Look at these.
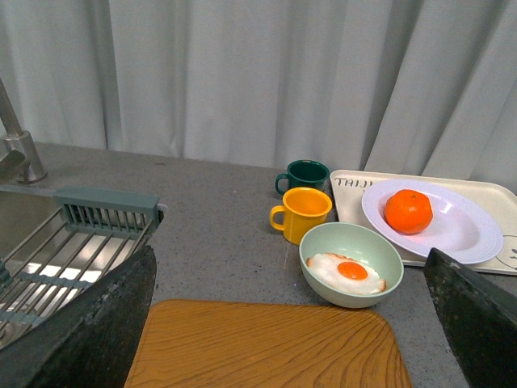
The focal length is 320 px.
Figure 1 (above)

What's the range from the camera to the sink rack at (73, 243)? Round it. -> Around 59 centimeters
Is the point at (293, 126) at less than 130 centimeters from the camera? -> Yes
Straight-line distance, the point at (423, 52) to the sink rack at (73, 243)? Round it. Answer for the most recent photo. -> Around 70 centimeters
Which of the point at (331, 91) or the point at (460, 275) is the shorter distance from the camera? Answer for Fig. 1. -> The point at (460, 275)
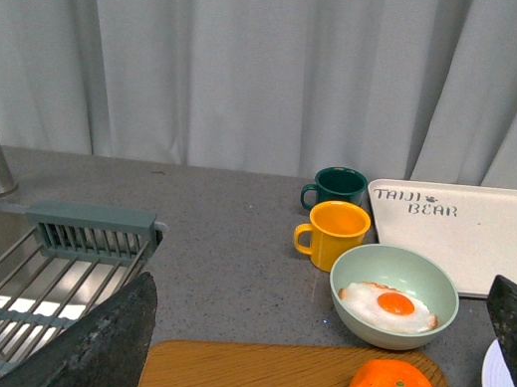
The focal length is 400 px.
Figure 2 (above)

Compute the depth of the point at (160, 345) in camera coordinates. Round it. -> Around 39 centimeters
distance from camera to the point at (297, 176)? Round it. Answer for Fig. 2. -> Around 73 centimeters
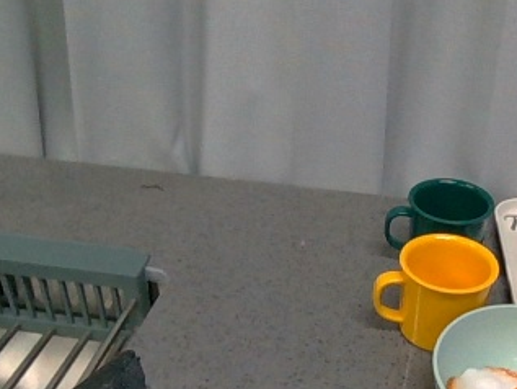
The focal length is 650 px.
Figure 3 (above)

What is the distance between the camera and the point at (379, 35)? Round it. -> Around 63 centimeters
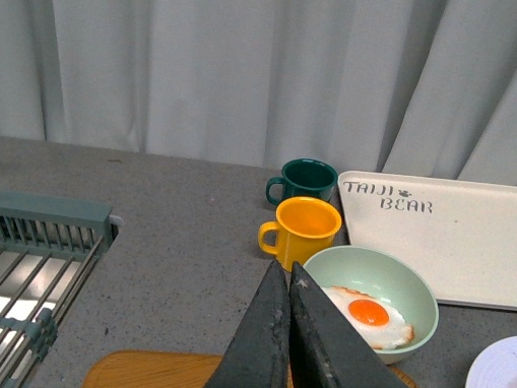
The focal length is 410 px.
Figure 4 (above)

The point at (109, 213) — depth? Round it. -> Around 56 centimeters
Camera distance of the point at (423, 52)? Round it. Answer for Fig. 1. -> Around 54 centimeters
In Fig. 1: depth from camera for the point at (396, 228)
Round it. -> Around 53 centimeters
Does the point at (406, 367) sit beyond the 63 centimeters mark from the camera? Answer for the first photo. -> No
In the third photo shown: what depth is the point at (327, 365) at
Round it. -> Around 48 centimeters
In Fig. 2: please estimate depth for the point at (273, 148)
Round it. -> Around 70 centimeters
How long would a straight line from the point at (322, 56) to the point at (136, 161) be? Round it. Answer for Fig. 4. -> Around 35 centimeters
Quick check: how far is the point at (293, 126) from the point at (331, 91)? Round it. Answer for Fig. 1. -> Around 10 centimeters
